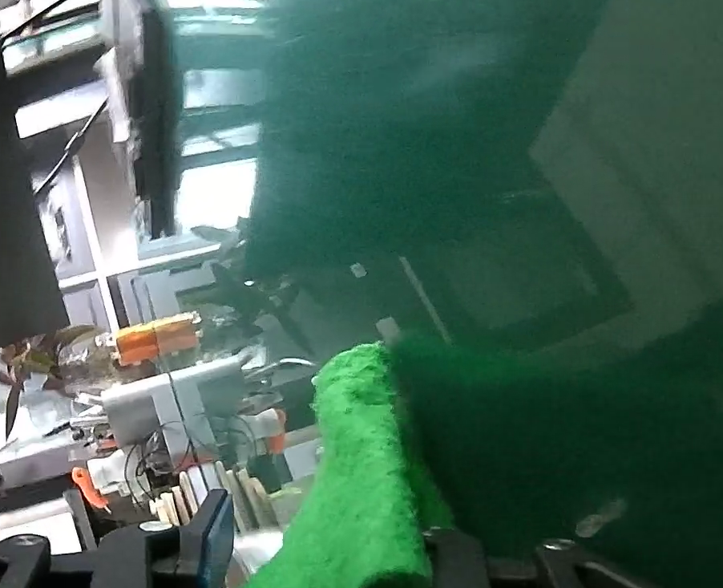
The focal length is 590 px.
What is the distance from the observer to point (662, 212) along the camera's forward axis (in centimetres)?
8.0

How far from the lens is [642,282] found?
0.086 meters

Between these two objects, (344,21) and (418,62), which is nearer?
(418,62)

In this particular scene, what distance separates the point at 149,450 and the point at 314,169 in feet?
2.052

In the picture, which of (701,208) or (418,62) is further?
(418,62)

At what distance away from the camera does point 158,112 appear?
1.292 feet

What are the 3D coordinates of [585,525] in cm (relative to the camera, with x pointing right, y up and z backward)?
(4.5, -4.4, -10.6)

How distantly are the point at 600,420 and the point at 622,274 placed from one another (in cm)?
2.7

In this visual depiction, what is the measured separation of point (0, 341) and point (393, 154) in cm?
57.3

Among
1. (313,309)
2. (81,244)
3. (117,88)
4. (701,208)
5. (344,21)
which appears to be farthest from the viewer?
(81,244)

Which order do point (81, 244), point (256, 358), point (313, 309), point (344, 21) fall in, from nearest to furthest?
point (344, 21), point (313, 309), point (256, 358), point (81, 244)

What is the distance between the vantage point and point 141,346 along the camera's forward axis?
2.462 feet

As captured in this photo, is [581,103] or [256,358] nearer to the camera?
[581,103]

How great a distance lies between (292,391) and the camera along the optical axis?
0.838 ft

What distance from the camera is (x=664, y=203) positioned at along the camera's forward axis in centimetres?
7.9

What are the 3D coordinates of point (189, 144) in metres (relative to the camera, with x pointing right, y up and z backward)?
(-0.097, 0.088, -0.329)

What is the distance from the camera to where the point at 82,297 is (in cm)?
148.0

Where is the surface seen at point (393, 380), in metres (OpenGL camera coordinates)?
(0.009, -0.024, -0.166)

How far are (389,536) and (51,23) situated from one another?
2.200 metres

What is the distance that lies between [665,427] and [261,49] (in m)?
0.177

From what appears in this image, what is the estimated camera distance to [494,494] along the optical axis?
0.436ft

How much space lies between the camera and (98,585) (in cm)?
6.5

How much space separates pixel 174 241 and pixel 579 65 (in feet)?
1.316
